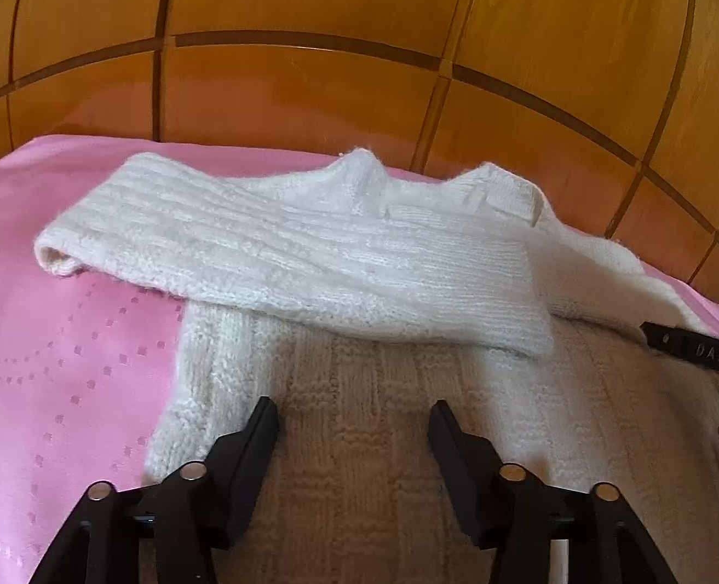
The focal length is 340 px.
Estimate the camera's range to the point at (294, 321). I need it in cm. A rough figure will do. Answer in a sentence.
In this image, the depth of the point at (294, 321) is roughly 15 cm.
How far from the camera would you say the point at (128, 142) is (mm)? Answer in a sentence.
The estimated depth of the point at (128, 142) from the camera is 337 mm.
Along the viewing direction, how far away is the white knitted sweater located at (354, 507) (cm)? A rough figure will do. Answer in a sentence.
Seen from the camera, the white knitted sweater located at (354, 507) lies at a depth of 9 cm.
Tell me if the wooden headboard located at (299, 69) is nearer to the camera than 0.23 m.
No
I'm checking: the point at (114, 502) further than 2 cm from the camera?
Yes
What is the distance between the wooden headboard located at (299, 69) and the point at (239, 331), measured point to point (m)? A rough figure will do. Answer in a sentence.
The wooden headboard located at (299, 69) and the point at (239, 331) are 0.35 m apart.
